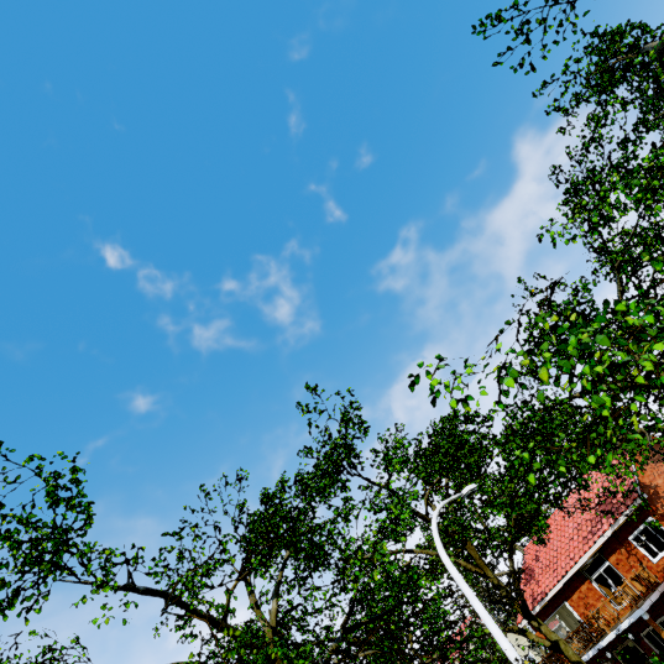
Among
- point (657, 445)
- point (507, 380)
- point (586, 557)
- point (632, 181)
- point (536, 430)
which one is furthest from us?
point (657, 445)

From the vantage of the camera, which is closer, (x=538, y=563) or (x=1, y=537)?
(x=1, y=537)

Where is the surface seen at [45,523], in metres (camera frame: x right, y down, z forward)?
(-6.51, 4.34, 9.39)

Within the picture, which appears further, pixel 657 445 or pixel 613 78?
pixel 657 445

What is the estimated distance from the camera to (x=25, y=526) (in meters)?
8.84

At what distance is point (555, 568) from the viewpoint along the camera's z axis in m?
25.8

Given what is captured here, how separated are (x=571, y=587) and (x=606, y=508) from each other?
5862 millimetres

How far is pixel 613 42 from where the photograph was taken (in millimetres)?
11526

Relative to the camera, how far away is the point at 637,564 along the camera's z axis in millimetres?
21648

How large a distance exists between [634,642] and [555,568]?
4666mm

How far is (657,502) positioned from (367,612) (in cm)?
1717

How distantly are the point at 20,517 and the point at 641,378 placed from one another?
39.5 feet

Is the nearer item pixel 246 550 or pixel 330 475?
pixel 330 475

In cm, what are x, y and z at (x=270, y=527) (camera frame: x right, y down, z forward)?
(-211, 674, 1414)

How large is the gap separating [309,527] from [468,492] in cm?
608

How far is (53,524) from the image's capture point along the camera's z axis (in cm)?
962

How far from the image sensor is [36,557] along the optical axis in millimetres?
9530

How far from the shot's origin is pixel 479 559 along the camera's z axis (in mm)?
18690

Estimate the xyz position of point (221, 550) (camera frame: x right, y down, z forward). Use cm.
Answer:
(-280, 560, 1054)

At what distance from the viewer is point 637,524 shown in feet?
70.4

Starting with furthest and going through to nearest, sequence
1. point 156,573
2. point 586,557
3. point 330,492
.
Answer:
point 586,557, point 330,492, point 156,573

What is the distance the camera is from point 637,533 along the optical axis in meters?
21.5

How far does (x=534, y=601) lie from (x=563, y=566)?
361 centimetres
